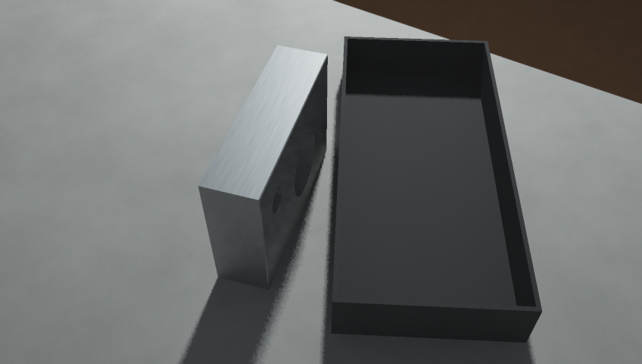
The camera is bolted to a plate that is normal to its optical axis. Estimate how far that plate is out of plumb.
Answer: 49°
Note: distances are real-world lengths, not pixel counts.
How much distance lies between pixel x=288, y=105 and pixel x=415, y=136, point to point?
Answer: 4 inches
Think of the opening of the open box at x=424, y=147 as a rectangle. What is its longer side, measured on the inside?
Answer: 8 inches
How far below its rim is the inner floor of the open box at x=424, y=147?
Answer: 1 inch
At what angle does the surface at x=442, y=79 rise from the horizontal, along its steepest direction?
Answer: 0°
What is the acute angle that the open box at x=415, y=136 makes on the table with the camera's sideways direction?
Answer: 87°
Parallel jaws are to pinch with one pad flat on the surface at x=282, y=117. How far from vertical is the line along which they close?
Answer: 0°
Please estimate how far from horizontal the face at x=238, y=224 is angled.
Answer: 90°
